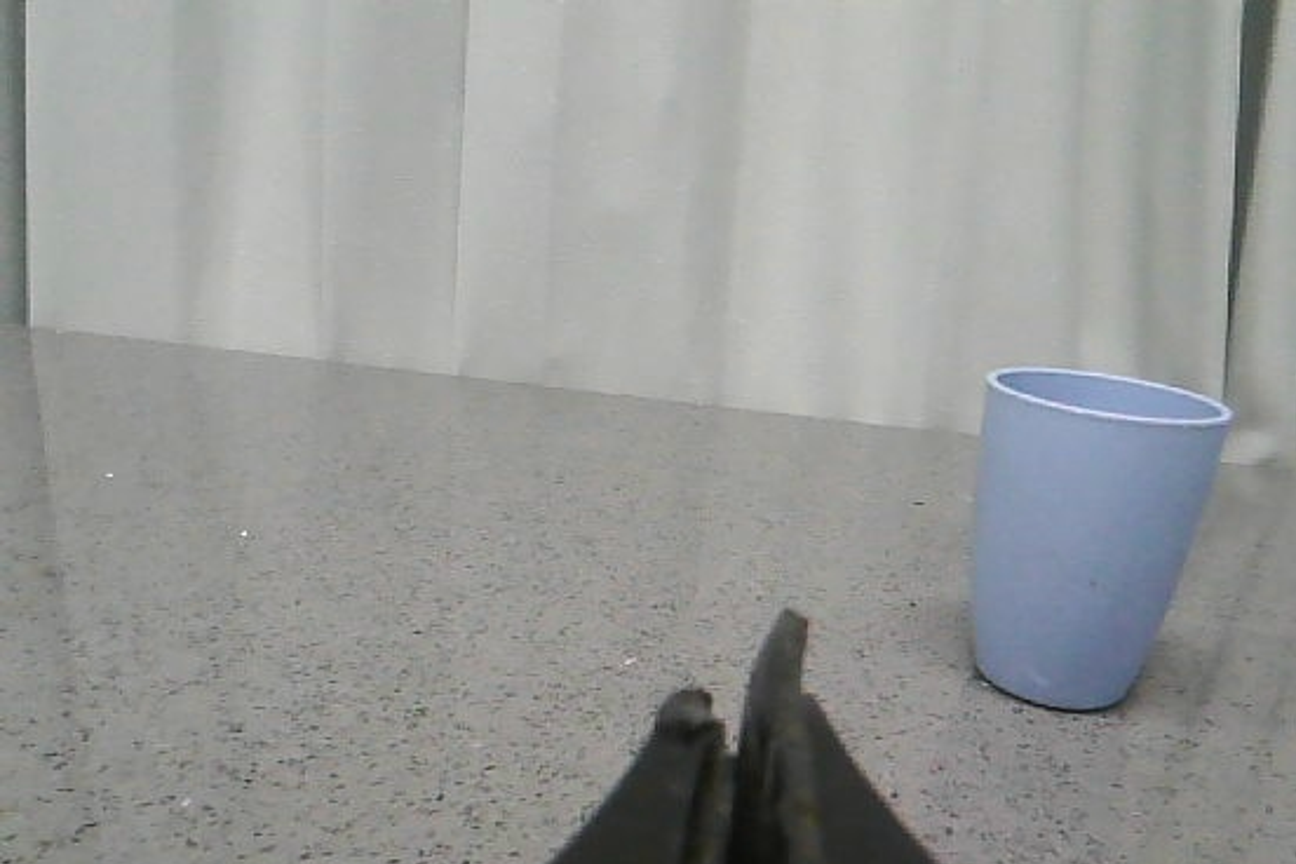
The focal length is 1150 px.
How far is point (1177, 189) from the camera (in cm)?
73.5
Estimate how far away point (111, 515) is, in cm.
47.8
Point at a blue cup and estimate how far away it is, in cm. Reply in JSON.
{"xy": [1097, 463], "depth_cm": 35.4}
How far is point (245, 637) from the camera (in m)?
0.382
